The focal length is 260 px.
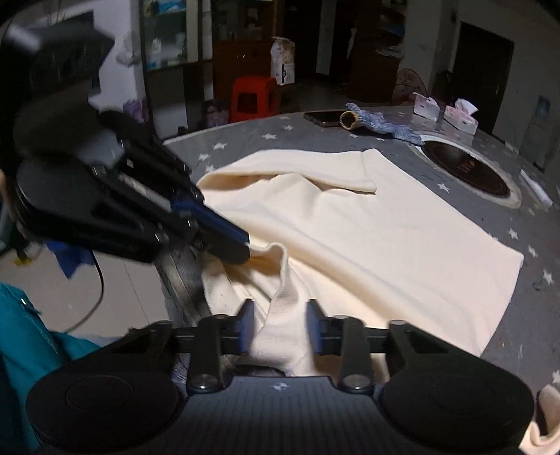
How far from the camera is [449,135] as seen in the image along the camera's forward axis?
590 mm

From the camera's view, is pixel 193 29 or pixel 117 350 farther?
pixel 193 29

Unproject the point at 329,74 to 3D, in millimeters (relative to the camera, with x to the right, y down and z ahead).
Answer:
(902, -3069, 4000)

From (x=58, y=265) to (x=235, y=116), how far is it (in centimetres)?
165.9

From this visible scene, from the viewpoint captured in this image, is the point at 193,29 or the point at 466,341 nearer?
the point at 466,341

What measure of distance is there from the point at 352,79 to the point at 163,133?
9.982ft

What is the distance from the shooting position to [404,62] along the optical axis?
10.125 ft

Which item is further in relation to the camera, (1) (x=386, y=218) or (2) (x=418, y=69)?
(2) (x=418, y=69)

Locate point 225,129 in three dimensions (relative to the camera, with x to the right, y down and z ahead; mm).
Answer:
(-102, -210, 448)

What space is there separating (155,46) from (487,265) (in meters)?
1.810

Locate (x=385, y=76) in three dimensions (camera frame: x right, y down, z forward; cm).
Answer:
(164.5, -256.6, 319.9)

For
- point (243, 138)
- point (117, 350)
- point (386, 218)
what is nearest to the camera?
point (117, 350)

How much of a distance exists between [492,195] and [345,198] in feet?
1.110

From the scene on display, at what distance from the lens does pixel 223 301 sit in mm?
161

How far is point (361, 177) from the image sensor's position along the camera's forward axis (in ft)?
1.017

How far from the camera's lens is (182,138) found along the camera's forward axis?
1.375 feet

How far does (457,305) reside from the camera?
0.188 meters

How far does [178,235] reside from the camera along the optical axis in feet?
0.429

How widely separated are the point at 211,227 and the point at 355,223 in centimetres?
16.0

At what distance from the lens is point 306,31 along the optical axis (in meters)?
3.491

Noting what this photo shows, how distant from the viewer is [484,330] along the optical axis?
16.7 cm

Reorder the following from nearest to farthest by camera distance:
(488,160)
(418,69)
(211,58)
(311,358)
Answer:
(311,358), (488,160), (211,58), (418,69)

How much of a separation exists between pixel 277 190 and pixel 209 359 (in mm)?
224
